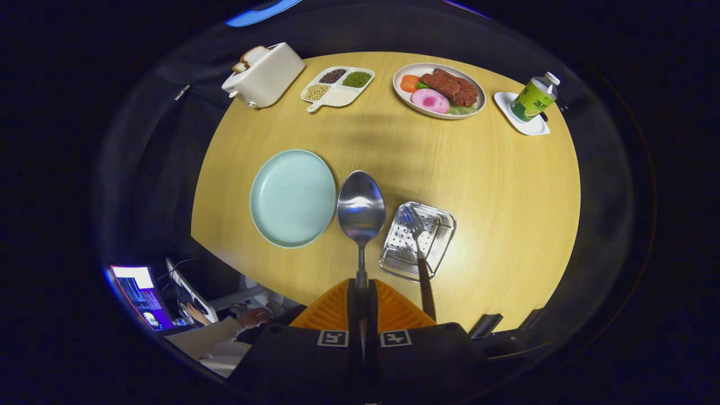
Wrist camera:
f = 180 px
The pale green plate at [292, 197] is at a depth of 34 cm.
Between the surface at [250, 297] and the divided dish at [337, 86], the one lying at greater depth is the surface at [250, 297].
In terms of distance to the camera, between the surface at [305, 212] and the spoon at [360, 211] the larger belongs to the surface at [305, 212].
Measured from the camera, the farther of the surface at [260, 156] and the surface at [455, 282] is the surface at [260, 156].
The image puts the desk at [506, 197] at a depth of 26 cm.
